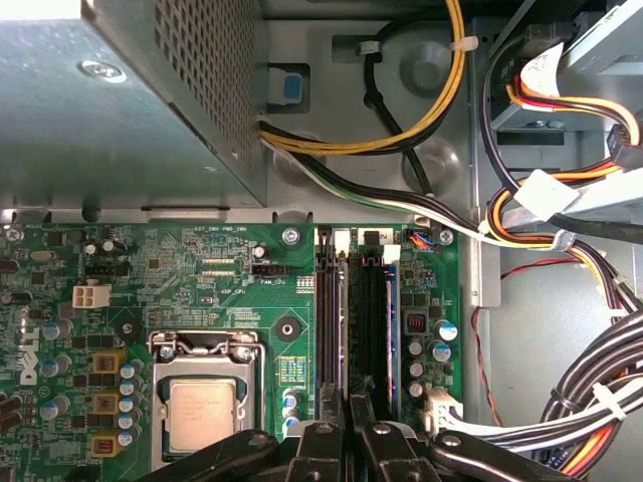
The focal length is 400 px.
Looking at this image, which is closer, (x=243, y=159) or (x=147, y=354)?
(x=243, y=159)

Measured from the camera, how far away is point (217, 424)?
0.177 m

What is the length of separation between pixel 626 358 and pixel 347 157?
13.5cm

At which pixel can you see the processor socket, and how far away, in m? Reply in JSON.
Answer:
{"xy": [206, 406], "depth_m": 0.178}

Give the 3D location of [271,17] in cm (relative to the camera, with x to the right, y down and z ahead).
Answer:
(-2.5, -11.9, 20.5)

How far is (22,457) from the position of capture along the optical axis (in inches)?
7.15

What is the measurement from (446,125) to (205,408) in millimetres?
177

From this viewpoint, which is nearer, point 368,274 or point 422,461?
point 422,461

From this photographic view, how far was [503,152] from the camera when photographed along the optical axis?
195mm

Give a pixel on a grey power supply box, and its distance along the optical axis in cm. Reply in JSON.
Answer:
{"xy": [132, 101], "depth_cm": 7.2}

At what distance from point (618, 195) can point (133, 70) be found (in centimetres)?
11.4

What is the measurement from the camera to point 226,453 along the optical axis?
0.307ft

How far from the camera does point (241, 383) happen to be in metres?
0.180

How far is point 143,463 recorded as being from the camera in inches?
7.08

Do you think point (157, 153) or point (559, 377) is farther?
point (559, 377)

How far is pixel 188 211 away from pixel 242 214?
2.6cm

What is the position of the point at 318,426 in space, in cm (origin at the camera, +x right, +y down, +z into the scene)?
(0.0, 5.0, 11.1)

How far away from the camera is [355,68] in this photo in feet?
0.667

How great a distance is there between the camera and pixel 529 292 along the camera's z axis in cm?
19.9
